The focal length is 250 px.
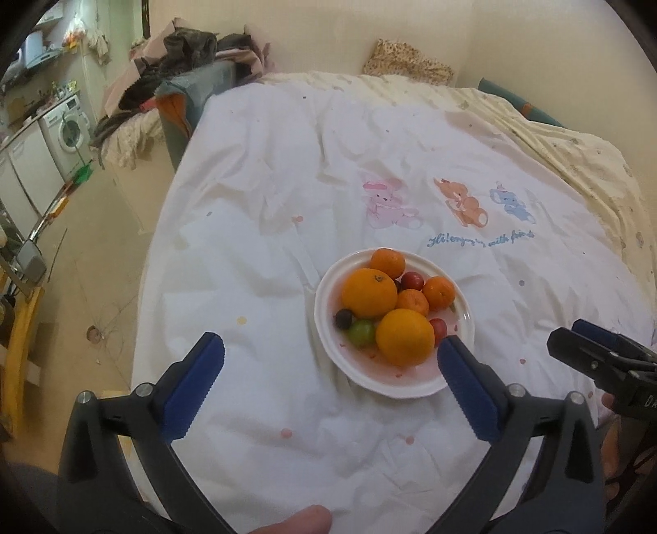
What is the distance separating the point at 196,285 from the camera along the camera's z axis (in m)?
0.271

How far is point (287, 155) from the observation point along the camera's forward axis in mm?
460

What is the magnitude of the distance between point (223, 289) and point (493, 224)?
0.468 meters

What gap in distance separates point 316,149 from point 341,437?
19.46 inches

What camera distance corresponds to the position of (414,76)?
1266mm

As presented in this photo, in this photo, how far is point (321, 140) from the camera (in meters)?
0.512

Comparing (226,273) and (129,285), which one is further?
(129,285)

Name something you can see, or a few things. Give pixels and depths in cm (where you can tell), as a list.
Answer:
- green grape [361, 332]: 25.9 cm
- dark grape [343, 318]: 27.0 cm
- washing machine [71, 127]

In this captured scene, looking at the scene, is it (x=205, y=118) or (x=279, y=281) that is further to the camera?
(x=205, y=118)

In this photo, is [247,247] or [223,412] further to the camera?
[247,247]

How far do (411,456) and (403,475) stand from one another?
0.022 m

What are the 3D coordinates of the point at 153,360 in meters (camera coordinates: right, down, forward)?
(-0.208, 0.114, 0.230)

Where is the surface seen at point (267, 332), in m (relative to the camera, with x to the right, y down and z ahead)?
(-0.066, 0.072, 0.255)

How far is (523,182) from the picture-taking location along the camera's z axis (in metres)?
0.536

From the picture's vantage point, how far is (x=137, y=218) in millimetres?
755

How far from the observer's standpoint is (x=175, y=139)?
1.256 feet

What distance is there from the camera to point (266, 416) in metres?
0.197

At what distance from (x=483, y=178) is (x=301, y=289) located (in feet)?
1.716
